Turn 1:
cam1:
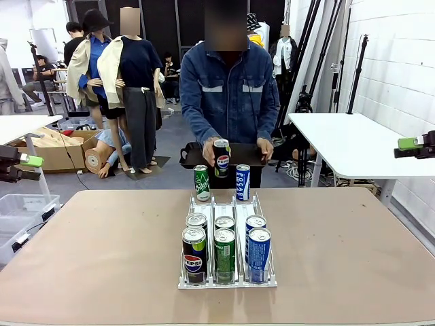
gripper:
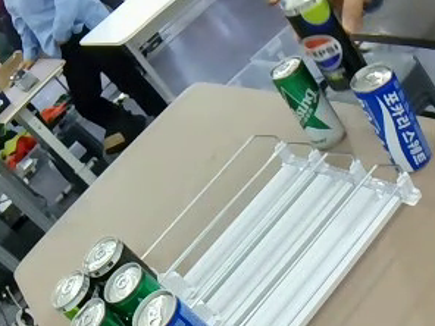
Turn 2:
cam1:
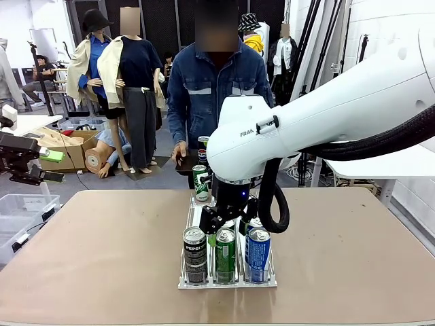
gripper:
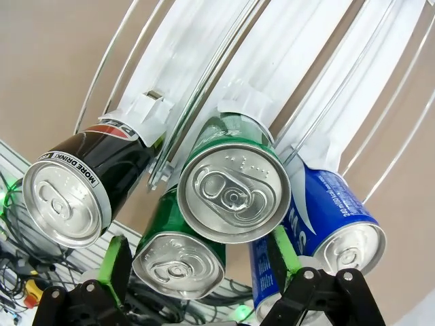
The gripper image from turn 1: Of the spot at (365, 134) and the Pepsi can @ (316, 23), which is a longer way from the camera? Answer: The spot at (365, 134).
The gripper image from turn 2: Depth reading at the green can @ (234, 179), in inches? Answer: 4.1 in.
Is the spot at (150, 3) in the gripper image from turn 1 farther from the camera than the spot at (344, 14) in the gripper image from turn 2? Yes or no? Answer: Yes.
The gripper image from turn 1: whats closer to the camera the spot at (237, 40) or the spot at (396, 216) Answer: The spot at (396, 216).
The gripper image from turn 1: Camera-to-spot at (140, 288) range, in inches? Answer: 21.2 in.
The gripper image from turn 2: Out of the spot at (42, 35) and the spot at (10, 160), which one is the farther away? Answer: The spot at (10, 160).
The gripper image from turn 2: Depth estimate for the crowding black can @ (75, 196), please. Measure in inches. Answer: 4.2 in.
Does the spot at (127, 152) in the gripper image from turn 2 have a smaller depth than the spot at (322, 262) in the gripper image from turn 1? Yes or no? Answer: Yes.
